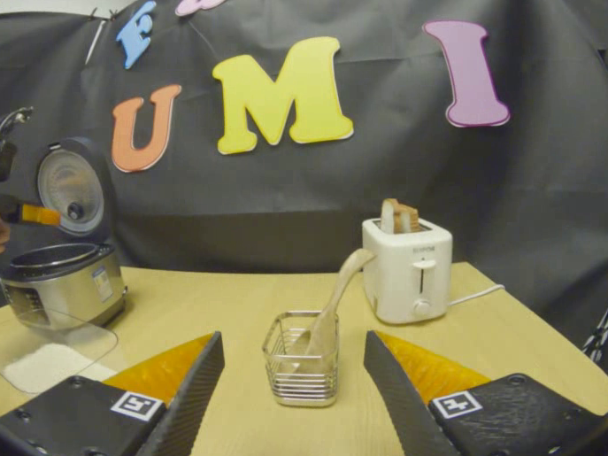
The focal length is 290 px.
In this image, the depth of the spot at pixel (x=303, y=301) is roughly 0.559 meters.
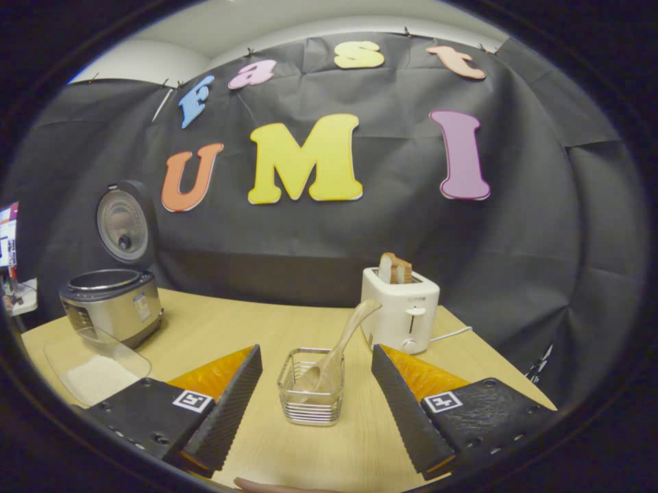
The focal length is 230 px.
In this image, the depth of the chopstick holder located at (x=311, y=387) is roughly 0.210 meters.
